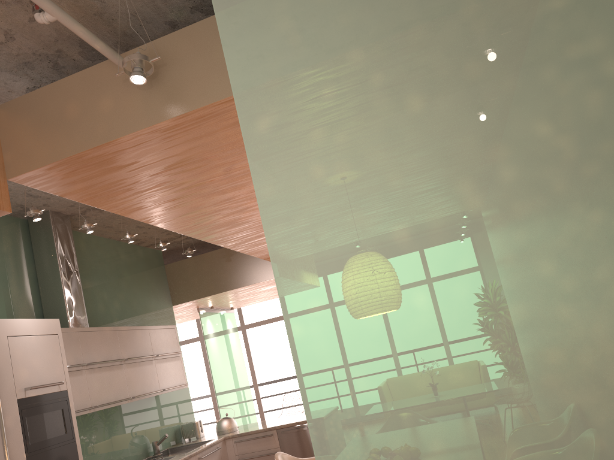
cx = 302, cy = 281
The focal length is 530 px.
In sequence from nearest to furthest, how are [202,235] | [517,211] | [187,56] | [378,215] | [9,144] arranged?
1. [517,211]
2. [378,215]
3. [187,56]
4. [9,144]
5. [202,235]

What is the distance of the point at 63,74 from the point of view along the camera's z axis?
9.58ft

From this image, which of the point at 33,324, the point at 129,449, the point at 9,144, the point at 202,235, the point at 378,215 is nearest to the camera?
the point at 378,215

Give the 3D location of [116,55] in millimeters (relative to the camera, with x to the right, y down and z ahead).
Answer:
(-859, -1042, 2438)

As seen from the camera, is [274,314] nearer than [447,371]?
No

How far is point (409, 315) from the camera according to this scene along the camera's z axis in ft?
3.43

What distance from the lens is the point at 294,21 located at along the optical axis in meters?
1.16

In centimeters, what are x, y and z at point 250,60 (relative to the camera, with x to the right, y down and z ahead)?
(-12, -49, 118)

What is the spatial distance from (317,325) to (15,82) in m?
2.68

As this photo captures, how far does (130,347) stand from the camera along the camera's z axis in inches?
209

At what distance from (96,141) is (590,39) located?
85.8 inches

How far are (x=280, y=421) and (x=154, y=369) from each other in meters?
1.59

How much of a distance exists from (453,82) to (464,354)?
540 millimetres

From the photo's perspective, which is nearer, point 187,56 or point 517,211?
point 517,211

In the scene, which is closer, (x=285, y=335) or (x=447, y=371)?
(x=447, y=371)

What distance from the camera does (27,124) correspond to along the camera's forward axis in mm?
2654

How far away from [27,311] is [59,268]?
454mm

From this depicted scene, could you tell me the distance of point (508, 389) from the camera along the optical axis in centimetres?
99

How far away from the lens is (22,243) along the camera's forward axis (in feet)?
15.8

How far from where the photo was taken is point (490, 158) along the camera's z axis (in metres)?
1.03

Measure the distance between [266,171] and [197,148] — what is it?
180cm

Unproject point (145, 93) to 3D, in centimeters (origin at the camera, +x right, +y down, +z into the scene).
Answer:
(-74, -88, 248)

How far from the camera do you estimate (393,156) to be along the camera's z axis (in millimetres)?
1078
